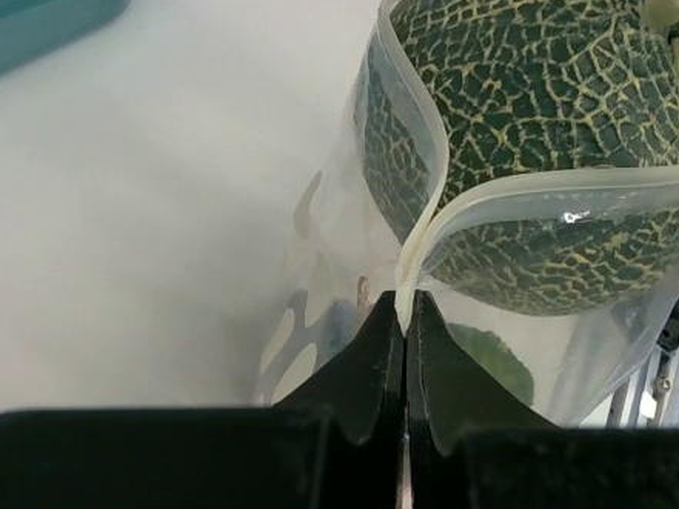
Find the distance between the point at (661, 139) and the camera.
13.8 centimetres
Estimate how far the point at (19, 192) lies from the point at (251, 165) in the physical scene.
13.0 centimetres
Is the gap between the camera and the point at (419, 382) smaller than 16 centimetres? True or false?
true
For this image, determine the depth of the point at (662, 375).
43.3 centimetres
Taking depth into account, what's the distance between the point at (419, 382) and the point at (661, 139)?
9.4 centimetres
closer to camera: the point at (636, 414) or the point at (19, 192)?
the point at (19, 192)
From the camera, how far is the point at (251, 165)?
39.4 centimetres
